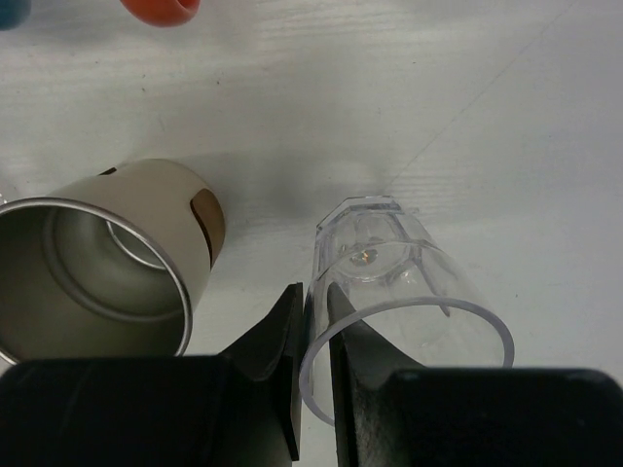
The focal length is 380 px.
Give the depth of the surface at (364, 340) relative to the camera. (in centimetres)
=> 9.0 centimeters
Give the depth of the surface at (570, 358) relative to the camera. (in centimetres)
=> 25.4 centimeters
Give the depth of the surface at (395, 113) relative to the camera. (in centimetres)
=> 18.4 centimeters
